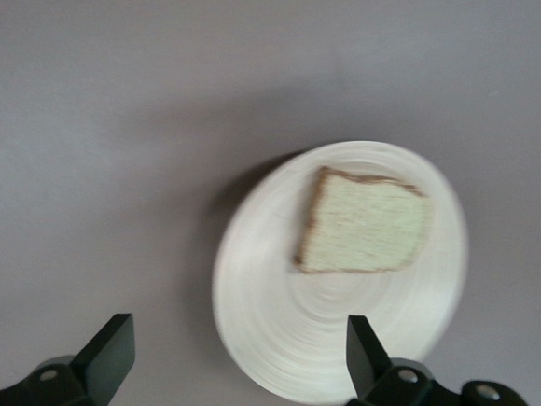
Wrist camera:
(1) Estimate the camera's range to pixel x=381, y=335. No need to be exact. Reply in plain English.
Solution: About 451 millimeters from the camera.
(2) Quick one: pixel x=467, y=61 or pixel x=533, y=323, which is farther out from the camera? Reply in plain English.
Solution: Pixel x=533, y=323.
(3) What depth does the camera see pixel x=213, y=118 at? No need to be exact. Reply in plain English.
Solution: 362 millimeters from the camera.
(4) ok so pixel x=424, y=158 and pixel x=361, y=194, which one is further away from the camera in this shot
Reply in plain English.
Solution: It would be pixel x=424, y=158.
(5) What's the straight distance from pixel x=222, y=236 over to pixel x=381, y=335? No need to be exact. Reply in plain English.
Solution: I get 237 millimeters.
(6) If I'm looking through this camera, how far away is pixel x=222, y=236? No need to be exact. Reply in plain English.
Solution: Maybe 390 millimeters.
